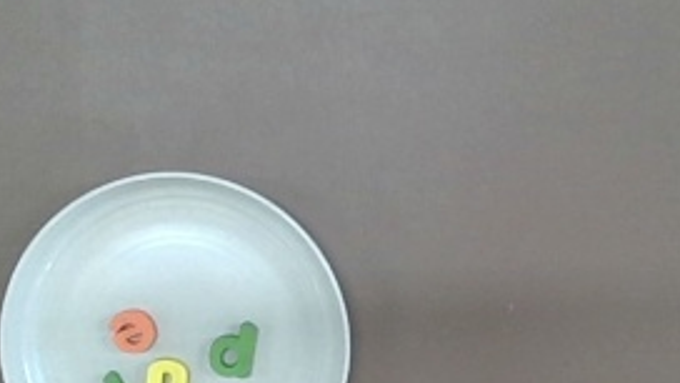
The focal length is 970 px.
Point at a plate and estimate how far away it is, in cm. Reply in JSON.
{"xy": [173, 326], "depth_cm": 56.4}
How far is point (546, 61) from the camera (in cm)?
55.0
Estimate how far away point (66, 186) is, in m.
0.559
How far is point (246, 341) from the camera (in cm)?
56.5
